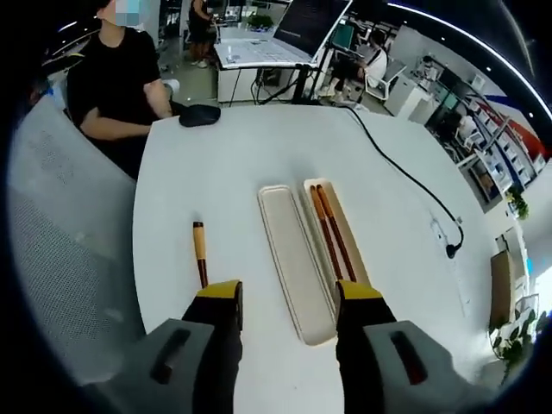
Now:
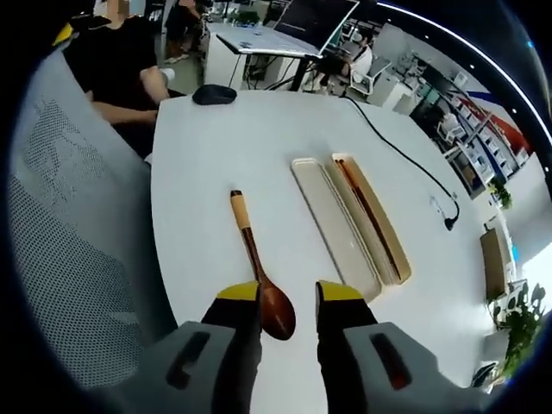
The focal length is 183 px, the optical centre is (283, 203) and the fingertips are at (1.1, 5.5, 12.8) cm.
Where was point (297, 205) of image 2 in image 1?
[257, 237]
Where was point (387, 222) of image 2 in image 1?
[358, 257]
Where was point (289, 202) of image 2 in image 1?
[250, 233]
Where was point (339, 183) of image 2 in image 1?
[308, 212]
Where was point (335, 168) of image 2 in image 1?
[304, 196]
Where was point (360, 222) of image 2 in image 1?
[323, 256]
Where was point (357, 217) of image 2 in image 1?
[321, 250]
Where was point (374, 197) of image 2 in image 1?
[347, 228]
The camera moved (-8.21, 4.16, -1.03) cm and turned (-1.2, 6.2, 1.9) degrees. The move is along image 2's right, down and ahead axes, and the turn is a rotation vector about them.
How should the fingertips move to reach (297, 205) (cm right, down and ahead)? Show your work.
In image 1: (257, 237)
Lens distortion: small
With the camera's turn undone = (257, 237) rotated by (1.2, -6.2, -1.9) degrees = (238, 235)
Shift in x = 238 - 297 = -59 px
Pixels from centre = 238 - 283 = -45 px
Depth = (focal length * move right - pixels from centre * move ahead) / shift = (183 * (-8.21) - (-45) * (-1.03)) / (-59) = (-1502.43 - 46.35) / (-59) = -1548.78 / (-59) = 26.3 cm
Right of the camera = (x - centre x) * depth / focal length = (297 - 283) * 26.3 / 183 = 2.0 cm
Down from the camera = (y - centre y) * depth / focal length = (205 - 203) * 26.3 / 183 = 0.3 cm
Offset = (right, down, depth) - fingertips = (2.0, 0.3, 26.3) - (1.1, 5.5, 12.8) = (0.9, -5.2, 13.5) cm
Between the fingers? no
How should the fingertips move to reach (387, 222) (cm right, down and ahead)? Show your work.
In image 1: (358, 257)
Lens distortion: too large to triangulate
Depth by eye ~ 25.6 cm
Right of the camera ~ 16.6 cm
Down from the camera ~ 3.1 cm
Offset = (right, down, depth) - fingertips = (16.6, 3.1, 25.6) - (1.1, 5.5, 12.8) = (15.5, -2.4, 12.8) cm
Between the fingers? no
